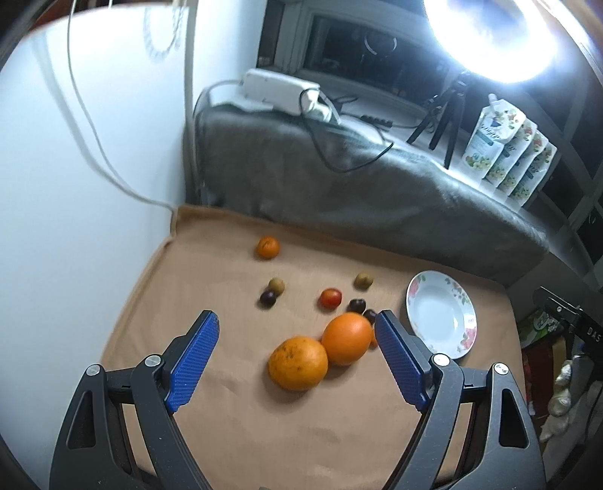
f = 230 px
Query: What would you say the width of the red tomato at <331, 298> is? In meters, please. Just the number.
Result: 0.034
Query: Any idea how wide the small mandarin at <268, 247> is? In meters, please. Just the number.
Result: 0.037
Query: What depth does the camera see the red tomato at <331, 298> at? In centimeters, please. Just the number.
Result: 33.3
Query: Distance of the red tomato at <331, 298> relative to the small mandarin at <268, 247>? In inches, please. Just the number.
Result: 5.0
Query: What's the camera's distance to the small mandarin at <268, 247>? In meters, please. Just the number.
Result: 0.366
